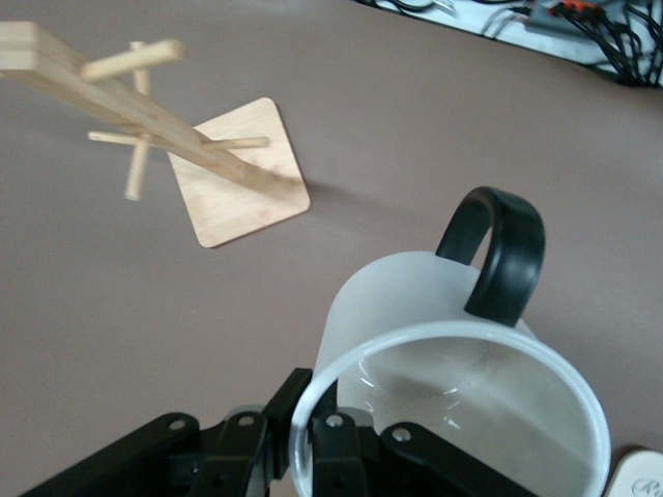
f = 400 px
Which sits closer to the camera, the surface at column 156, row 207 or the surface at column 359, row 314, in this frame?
the surface at column 359, row 314
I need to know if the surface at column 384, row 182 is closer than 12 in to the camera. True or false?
false
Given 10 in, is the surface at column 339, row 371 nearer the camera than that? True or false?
true
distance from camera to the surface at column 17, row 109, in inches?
around 23.0 in
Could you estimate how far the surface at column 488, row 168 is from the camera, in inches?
around 20.2 in
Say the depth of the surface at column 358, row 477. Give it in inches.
around 3.4 in
